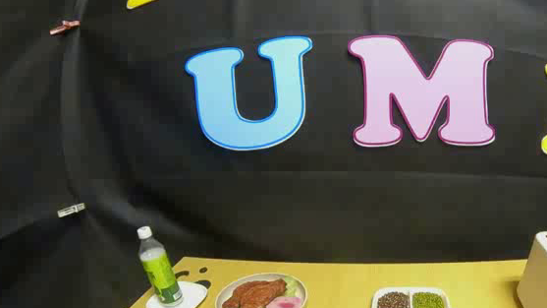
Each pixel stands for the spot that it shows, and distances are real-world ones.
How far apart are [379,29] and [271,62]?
11.08 inches

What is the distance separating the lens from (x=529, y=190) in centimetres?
65.4

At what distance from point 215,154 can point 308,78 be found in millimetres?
327

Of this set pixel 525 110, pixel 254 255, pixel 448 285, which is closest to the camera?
pixel 448 285

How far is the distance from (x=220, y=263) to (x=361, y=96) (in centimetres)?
65.4

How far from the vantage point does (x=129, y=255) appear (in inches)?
38.77

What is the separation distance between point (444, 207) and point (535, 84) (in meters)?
0.471

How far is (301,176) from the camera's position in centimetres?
81.3

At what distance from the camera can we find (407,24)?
703 millimetres

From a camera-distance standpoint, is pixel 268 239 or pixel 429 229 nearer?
pixel 429 229

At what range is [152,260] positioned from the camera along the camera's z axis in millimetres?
639

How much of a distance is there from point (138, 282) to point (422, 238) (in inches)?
37.30

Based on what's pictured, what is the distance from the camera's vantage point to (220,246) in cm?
90.6

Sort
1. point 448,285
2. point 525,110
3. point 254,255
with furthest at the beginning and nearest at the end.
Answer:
1. point 254,255
2. point 525,110
3. point 448,285

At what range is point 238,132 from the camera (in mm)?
843

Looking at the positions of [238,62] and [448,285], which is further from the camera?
[238,62]

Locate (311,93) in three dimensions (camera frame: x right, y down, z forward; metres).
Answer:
(0.088, -0.175, 0.784)

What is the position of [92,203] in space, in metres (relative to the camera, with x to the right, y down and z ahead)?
(-0.619, 0.145, 0.960)

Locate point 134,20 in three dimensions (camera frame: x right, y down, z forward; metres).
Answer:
(-0.468, -0.523, 0.897)

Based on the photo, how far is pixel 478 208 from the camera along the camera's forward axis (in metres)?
0.700

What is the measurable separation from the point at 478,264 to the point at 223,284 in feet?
2.175

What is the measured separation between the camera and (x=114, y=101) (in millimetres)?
938

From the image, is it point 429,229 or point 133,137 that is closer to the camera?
point 429,229
